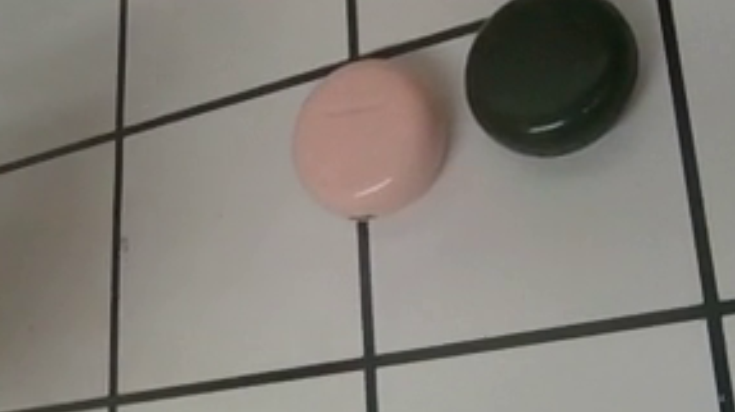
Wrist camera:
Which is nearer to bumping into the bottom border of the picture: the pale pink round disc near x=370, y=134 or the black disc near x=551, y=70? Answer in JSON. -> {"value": "the pale pink round disc"}
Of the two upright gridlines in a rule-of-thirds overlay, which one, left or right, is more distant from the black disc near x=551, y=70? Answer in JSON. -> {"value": "left"}
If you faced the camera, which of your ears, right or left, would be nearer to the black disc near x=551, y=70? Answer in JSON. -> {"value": "left"}
